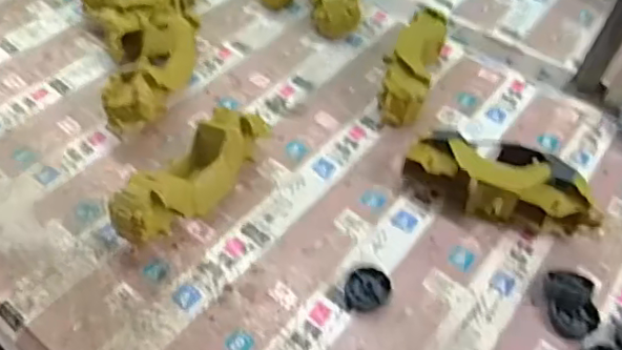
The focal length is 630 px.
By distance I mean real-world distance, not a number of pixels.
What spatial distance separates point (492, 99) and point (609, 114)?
0.118m

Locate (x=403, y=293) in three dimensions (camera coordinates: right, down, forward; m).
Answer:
(0.076, 0.097, 0.542)

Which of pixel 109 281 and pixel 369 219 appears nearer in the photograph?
pixel 109 281

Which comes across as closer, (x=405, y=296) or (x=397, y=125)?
(x=405, y=296)

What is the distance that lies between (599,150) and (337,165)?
0.898 ft

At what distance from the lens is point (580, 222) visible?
0.578 m

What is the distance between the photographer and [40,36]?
0.712 metres

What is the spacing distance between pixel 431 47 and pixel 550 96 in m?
0.138

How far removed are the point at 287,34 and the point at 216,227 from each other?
28.9cm

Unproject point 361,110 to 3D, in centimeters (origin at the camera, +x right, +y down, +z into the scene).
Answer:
(5.4, -7.1, 68.2)

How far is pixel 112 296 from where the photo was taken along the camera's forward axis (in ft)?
1.689

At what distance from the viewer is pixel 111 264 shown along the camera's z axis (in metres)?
0.536

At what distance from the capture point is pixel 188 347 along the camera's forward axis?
0.498 meters

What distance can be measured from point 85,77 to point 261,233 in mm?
281

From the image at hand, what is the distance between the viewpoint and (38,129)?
24.53 inches

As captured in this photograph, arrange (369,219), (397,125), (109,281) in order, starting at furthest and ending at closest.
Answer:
(397,125) > (369,219) > (109,281)

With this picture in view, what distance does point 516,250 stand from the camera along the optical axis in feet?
1.907

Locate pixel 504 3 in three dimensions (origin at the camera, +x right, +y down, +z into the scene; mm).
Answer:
(250, -224, 820)

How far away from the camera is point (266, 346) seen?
0.507 metres

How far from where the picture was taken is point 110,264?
53.5 cm

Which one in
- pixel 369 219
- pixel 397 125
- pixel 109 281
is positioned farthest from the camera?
pixel 397 125

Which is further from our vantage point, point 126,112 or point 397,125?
point 397,125

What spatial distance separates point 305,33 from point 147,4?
191 millimetres
